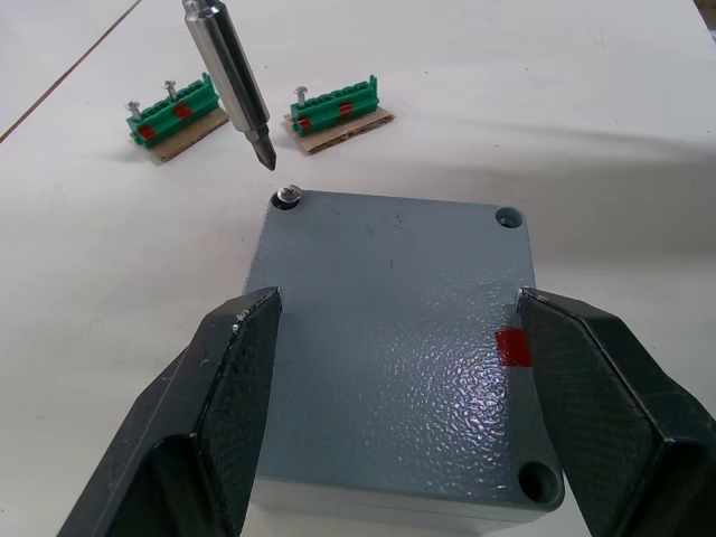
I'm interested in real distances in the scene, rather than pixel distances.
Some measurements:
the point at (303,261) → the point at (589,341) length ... 63 mm
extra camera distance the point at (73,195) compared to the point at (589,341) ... 137 mm
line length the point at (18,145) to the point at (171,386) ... 237 mm
